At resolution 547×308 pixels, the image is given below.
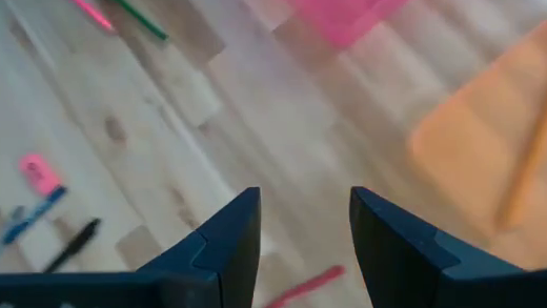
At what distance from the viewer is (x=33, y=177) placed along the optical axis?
14.79 inches

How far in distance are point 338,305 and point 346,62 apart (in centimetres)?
23.1

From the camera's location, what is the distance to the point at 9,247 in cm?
37.0

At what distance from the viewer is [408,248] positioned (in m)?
0.07

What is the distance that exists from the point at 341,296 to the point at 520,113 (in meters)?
0.23

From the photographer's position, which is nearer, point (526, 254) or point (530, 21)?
point (526, 254)

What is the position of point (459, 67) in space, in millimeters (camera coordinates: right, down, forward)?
(178, -83, 321)

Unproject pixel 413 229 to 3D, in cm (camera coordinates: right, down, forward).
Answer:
(3.1, 1.7, 7.6)

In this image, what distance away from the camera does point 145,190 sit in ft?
1.16

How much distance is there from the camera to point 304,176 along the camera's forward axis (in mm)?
331

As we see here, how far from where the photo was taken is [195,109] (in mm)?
357

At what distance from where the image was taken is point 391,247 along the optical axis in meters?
0.08

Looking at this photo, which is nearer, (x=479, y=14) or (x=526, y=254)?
(x=526, y=254)

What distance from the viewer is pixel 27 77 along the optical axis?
396 mm

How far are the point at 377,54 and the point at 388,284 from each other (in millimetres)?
297

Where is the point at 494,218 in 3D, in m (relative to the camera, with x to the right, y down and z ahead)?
(0.196, 0.057, 0.300)

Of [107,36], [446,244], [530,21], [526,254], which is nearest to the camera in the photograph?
[446,244]

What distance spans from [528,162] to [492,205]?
0.164 ft

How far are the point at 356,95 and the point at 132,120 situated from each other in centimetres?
23.7

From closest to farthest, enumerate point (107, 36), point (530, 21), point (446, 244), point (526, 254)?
1. point (446, 244)
2. point (526, 254)
3. point (530, 21)
4. point (107, 36)

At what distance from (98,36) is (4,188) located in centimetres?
20.0

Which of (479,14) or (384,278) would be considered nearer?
(384,278)

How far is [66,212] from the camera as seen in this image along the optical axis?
365mm
